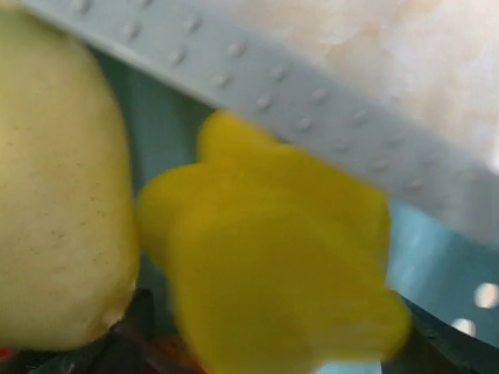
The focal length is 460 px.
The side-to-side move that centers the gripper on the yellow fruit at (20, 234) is 4.6 centimetres left.
